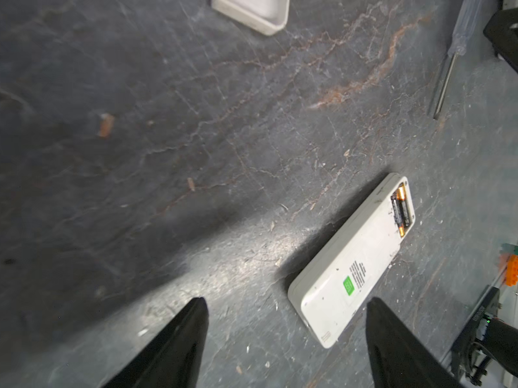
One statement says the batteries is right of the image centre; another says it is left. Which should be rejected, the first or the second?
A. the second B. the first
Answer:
A
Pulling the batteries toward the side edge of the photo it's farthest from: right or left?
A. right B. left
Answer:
B
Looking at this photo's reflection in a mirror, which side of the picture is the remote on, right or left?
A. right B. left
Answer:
B
